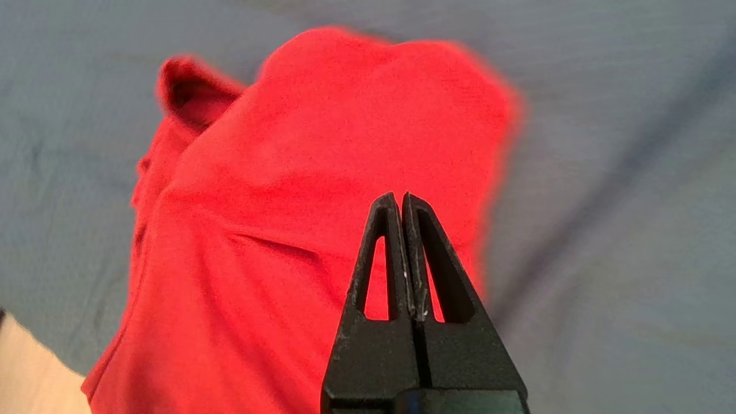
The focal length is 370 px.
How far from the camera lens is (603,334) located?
18.5 cm

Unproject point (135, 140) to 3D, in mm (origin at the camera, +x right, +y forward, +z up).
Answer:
(-157, 246, 46)

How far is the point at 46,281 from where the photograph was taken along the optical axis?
0.875 feet

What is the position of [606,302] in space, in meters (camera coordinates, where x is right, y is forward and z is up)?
(0.120, 0.186, -0.048)

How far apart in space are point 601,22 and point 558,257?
12.6cm

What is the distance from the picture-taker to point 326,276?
0.602 feet

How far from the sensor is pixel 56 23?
0.283 metres

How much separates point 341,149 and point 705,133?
176 millimetres

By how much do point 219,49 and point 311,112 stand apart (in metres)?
0.111

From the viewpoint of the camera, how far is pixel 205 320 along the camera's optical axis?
19.2 cm

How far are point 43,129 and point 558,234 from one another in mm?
353

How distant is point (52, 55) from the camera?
274 mm

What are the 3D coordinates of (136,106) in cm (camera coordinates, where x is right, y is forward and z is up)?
(-15.8, 24.9, 6.9)

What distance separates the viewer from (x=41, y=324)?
0.275 meters

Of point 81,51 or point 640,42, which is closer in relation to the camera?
point 640,42

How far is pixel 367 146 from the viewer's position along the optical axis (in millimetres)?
181

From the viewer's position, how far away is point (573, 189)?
190mm

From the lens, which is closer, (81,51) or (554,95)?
(554,95)

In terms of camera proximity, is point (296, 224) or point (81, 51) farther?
point (81, 51)

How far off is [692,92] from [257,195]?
0.717ft

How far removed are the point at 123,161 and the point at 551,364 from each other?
0.288 m
